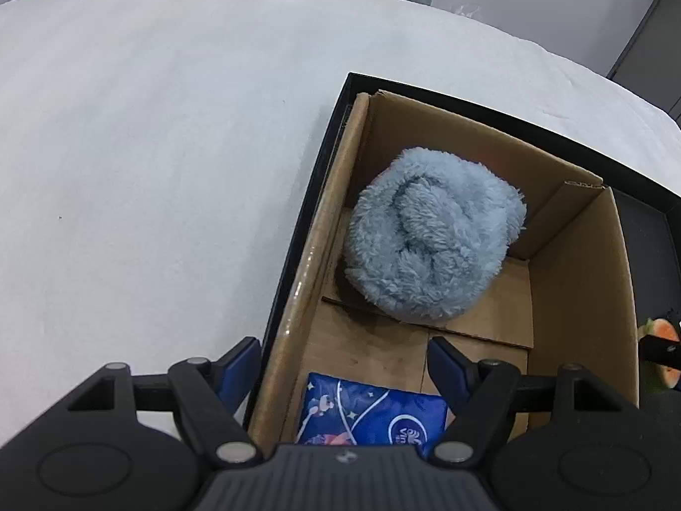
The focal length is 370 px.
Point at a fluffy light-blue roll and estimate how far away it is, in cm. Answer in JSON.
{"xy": [429, 241], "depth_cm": 15.0}
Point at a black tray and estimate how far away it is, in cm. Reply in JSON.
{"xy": [649, 232], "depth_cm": 29.5}
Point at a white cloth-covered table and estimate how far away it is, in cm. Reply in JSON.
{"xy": [125, 146], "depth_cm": 25.0}
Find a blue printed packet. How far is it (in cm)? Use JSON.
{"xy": [375, 411], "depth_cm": 14.9}
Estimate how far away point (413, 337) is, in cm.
19.9
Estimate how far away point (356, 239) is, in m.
0.163
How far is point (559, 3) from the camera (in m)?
1.026
